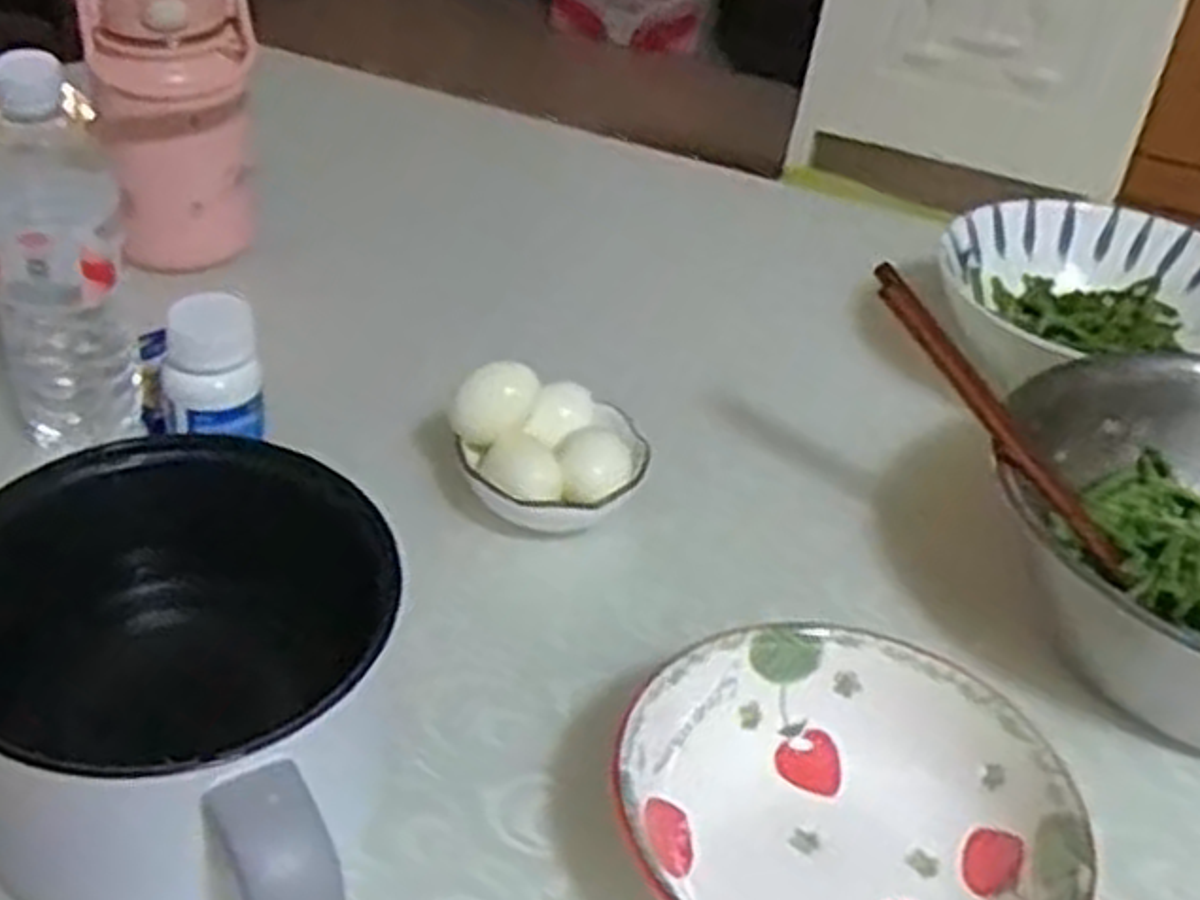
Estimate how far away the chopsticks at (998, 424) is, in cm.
63.1
